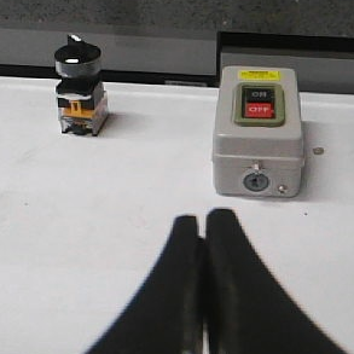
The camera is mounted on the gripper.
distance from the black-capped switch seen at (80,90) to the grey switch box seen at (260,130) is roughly 6 inches
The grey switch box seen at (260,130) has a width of 2 inches.
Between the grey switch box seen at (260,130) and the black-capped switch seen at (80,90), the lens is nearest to the grey switch box.
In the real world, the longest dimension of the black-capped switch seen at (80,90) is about 3 inches.
